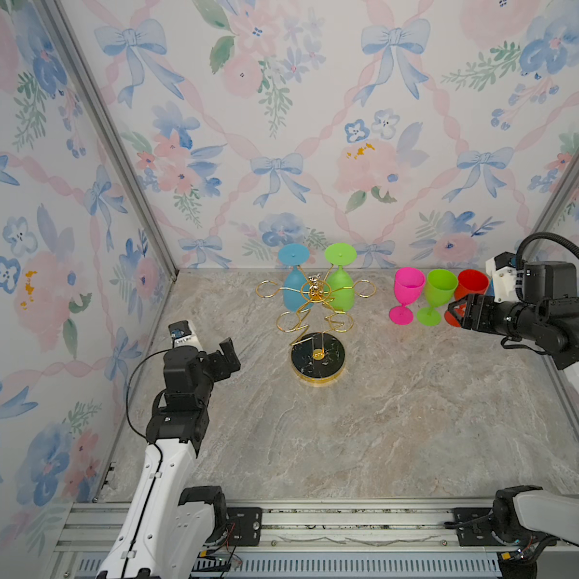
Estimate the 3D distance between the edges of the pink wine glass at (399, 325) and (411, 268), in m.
0.20
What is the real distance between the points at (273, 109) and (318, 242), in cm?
42.5
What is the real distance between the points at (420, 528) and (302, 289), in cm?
57.2
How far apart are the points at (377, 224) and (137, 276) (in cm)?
74.1
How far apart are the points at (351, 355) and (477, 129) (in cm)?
67.3
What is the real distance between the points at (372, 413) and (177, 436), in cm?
51.5
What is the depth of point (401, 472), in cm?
83.2
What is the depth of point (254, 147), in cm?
94.2
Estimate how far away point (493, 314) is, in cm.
63.0
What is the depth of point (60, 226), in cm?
73.2
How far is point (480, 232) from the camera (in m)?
1.15
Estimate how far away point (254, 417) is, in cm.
91.2
